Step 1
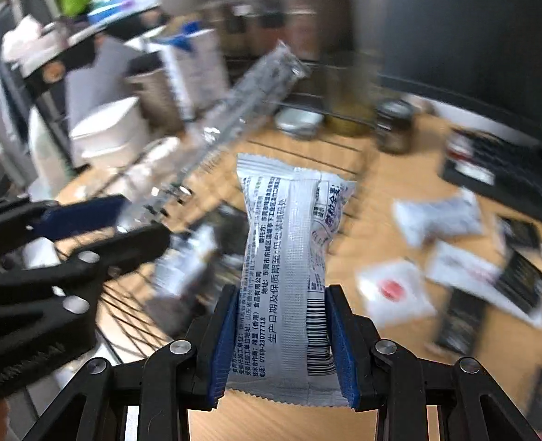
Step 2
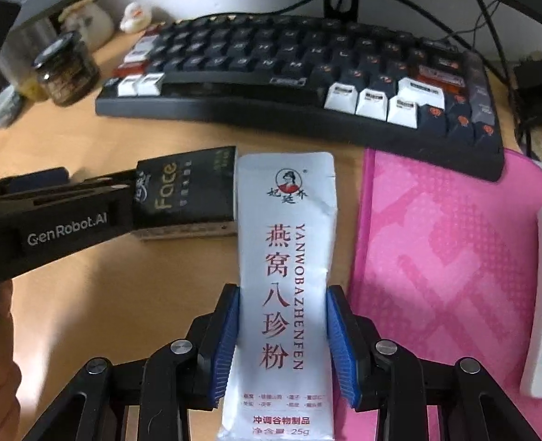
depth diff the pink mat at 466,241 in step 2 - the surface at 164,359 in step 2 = 0.060 m
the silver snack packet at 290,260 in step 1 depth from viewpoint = 0.105 m
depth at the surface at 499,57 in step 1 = 0.181 m
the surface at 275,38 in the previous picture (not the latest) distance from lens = 0.390 m
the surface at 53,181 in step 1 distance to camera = 0.518 m
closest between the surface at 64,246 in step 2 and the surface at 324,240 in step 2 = The surface at 64,246 in step 2
